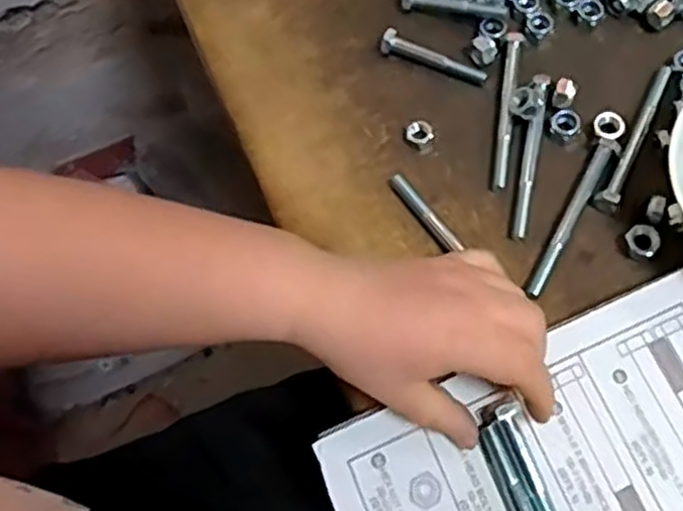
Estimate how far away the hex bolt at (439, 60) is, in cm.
46.8
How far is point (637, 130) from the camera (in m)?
0.438
